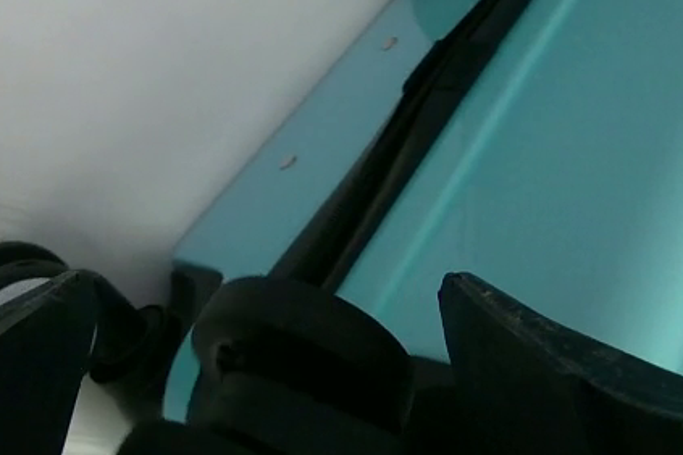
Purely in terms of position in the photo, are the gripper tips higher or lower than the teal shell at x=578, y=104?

Lower

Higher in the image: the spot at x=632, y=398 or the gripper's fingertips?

The gripper's fingertips

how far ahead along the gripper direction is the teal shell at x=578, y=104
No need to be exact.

About 3 inches

